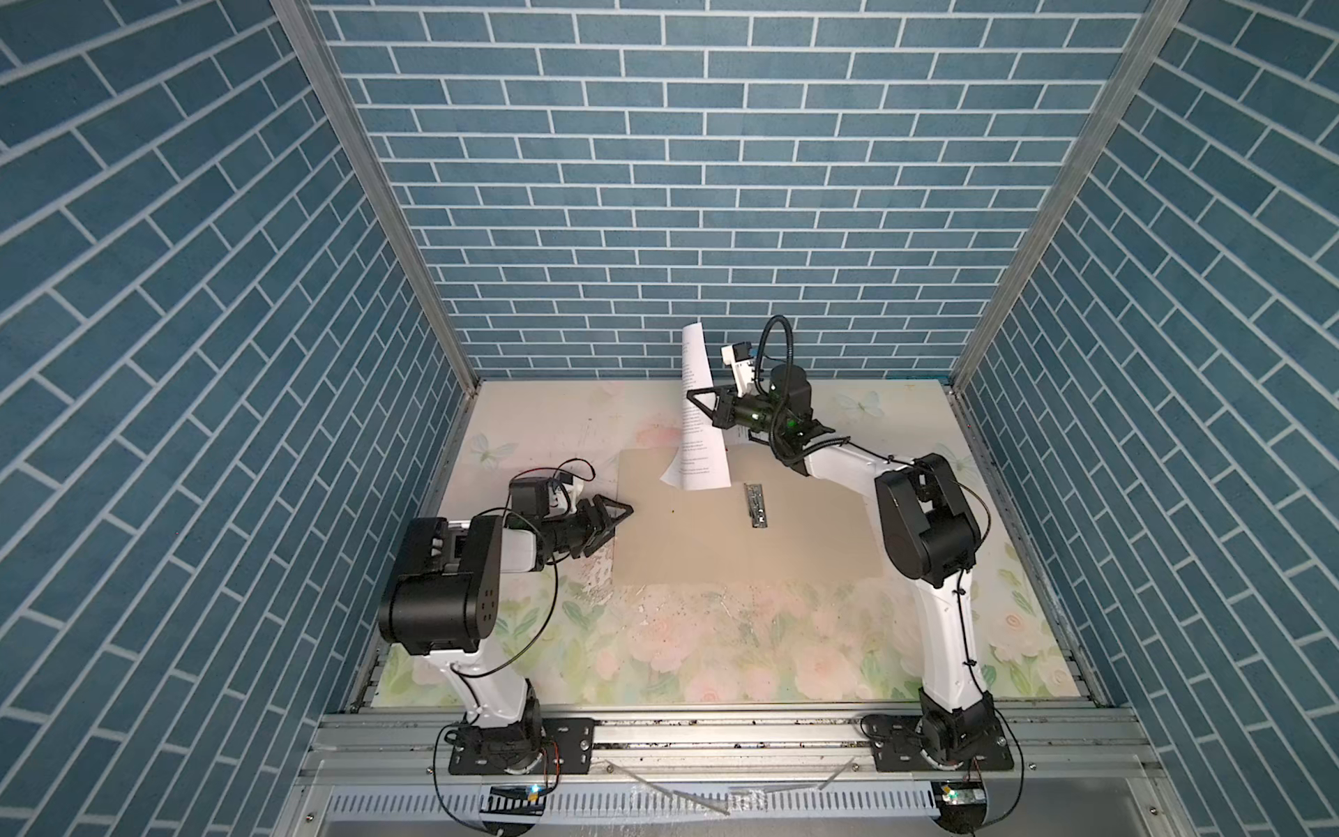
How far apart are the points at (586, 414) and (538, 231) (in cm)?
40.4
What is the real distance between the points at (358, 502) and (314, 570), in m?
0.136
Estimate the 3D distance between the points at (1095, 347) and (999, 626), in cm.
49.7
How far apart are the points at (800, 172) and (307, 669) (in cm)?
110.2
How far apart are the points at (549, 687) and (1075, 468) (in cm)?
95.6
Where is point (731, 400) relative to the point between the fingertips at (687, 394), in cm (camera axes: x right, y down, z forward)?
7.4, 1.6, -8.3
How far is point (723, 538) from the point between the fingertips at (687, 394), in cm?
27.4
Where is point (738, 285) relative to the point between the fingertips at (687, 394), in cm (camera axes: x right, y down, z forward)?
10.3, -23.6, 13.9
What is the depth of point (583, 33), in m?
0.746
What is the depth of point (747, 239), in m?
0.994
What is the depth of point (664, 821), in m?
0.696
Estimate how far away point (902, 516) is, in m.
0.585
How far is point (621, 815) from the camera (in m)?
0.702
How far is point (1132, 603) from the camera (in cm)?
78.0
